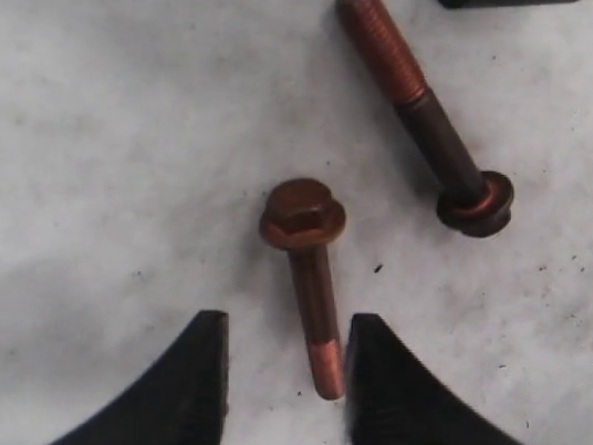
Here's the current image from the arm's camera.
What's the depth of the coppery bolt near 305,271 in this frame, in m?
0.14
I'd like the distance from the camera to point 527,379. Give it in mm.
217
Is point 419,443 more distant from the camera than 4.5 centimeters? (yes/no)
Yes.
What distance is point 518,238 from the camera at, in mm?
180
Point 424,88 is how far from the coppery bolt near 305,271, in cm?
5
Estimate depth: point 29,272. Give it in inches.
5
